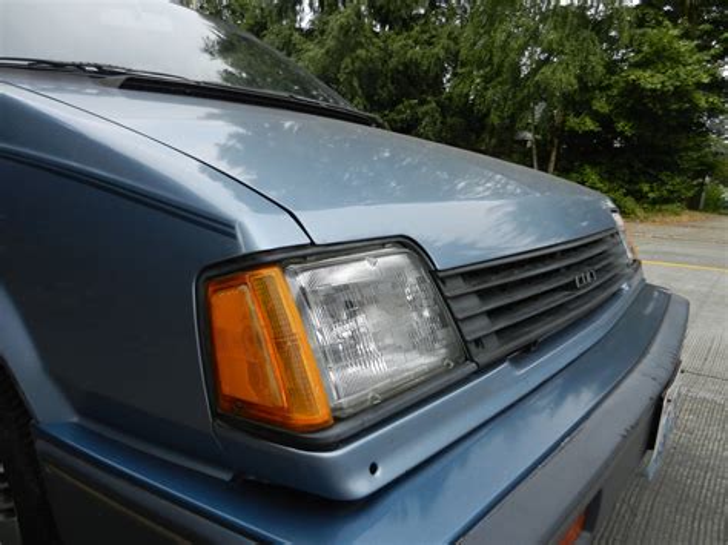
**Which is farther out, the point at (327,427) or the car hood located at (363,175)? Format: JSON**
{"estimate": "car hood located at (363,175)"}

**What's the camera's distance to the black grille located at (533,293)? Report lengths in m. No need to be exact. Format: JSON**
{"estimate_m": 1.31}

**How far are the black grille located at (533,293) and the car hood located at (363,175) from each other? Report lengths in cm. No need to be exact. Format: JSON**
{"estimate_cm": 39}

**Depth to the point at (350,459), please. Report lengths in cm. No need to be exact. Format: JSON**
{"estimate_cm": 93}

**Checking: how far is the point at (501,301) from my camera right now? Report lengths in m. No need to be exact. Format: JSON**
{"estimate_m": 1.22}

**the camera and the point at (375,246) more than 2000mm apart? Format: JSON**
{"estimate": false}

